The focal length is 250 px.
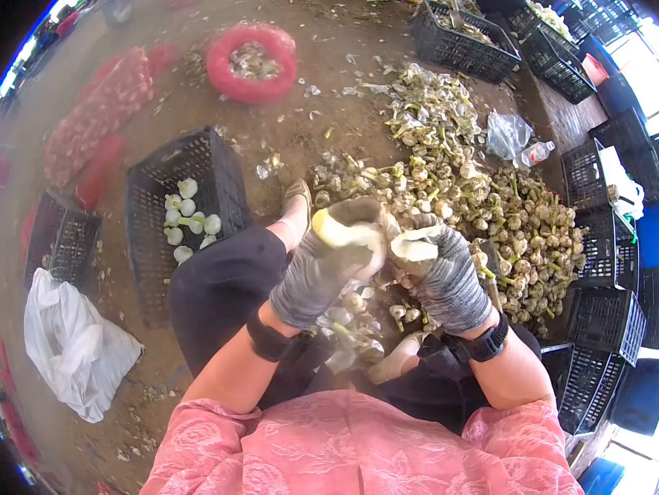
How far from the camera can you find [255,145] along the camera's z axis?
71.4cm

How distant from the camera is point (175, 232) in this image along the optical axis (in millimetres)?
615

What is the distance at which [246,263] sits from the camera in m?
0.337

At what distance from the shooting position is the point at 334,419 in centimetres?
25.2

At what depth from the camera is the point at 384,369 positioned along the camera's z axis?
1.871ft

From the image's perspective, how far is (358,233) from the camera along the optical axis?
0.220 m

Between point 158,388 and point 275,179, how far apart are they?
0.760 metres

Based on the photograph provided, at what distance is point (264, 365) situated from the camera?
26.2 centimetres

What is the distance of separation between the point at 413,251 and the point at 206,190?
2.262 ft

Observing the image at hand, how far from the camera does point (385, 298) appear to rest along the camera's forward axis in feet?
2.223

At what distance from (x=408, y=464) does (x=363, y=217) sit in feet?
0.828

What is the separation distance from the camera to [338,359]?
625 mm

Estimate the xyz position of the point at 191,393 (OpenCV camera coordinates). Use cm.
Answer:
(-17.6, 17.7, 24.2)

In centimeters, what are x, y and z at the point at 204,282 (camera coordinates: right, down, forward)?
(-15.2, 4.1, 28.1)

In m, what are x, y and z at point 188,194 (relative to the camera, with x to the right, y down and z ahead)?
(-0.402, -0.154, 0.631)

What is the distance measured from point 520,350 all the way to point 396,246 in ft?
0.634
